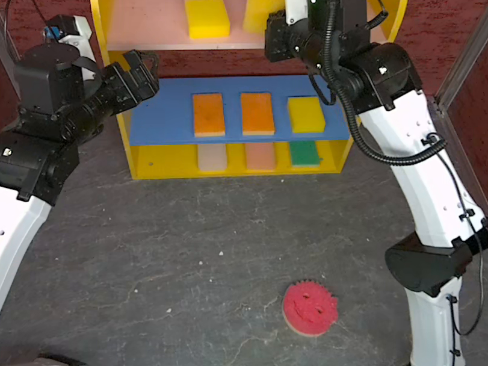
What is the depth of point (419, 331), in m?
0.629
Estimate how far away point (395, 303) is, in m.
0.875
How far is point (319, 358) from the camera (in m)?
0.806
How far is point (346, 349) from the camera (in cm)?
81.6
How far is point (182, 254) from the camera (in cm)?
93.8
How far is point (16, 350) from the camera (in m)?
0.819
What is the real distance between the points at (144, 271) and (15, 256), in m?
0.498
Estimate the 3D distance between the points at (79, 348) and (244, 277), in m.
0.344
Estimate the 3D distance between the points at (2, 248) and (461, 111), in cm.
120.8
